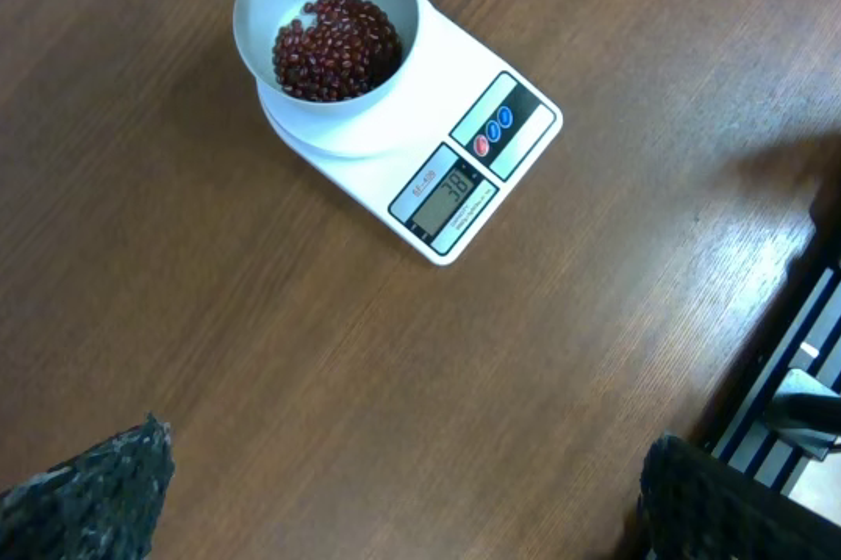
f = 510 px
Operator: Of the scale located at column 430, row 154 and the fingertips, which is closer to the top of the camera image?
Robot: the scale located at column 430, row 154
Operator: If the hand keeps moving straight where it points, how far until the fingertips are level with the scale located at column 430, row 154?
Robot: 12.2 in
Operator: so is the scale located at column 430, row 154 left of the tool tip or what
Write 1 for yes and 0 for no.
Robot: 0
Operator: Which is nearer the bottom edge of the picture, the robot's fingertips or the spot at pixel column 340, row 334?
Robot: the robot's fingertips
